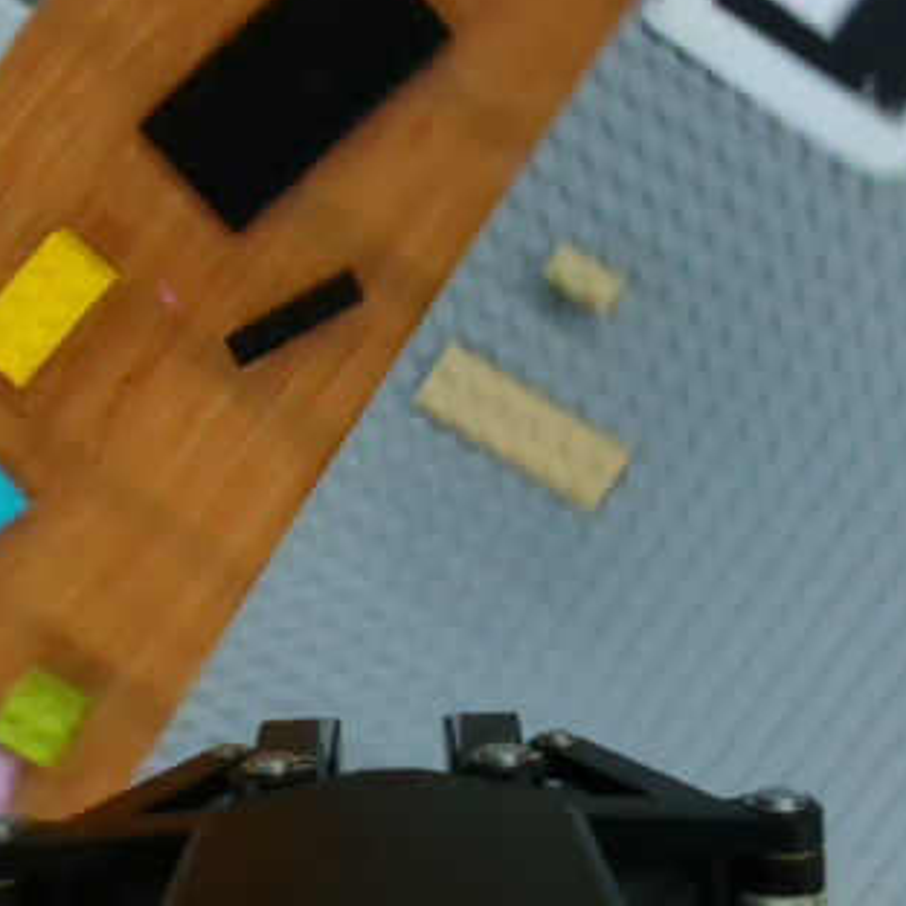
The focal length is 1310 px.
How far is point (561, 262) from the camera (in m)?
0.28
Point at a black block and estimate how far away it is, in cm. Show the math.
Position in the image: (286, 88)
Edge pixels: (246, 25), (345, 131)
Apparent size = √((345 - 246)² + (131 - 25)²) = 145 px
Physical size ≈ 3.0 cm
Depth = focal length × physical size / apparent size = 1310 × 3.0 / 145 = 27.1 cm
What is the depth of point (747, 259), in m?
0.29
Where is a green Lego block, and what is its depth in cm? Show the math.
Position in the image: (33, 721)
Edge pixels: (16, 754), (60, 680)
Apparent size = √((60 - 16)² + (754 - 680)²) = 86 px
Physical size ≈ 2.0 cm
Depth = focal length × physical size / apparent size = 1310 × 2.0 / 86 = 30.5 cm
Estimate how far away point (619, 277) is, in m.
0.29
